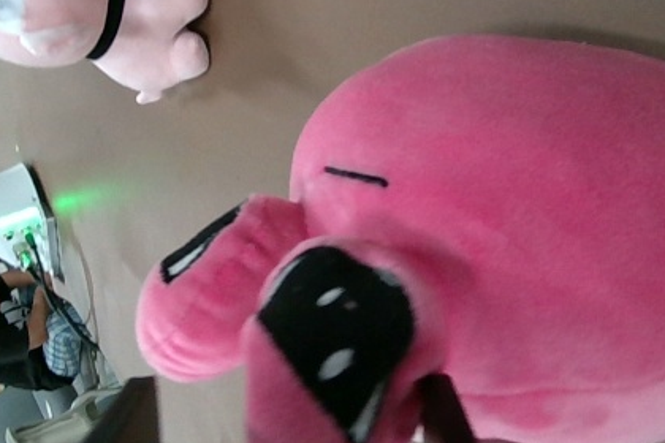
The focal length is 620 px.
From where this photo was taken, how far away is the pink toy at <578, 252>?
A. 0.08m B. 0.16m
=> B
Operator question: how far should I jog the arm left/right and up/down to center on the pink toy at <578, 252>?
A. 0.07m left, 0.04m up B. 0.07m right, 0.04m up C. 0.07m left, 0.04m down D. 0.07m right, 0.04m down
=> B
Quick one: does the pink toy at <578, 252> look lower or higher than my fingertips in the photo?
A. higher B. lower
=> A
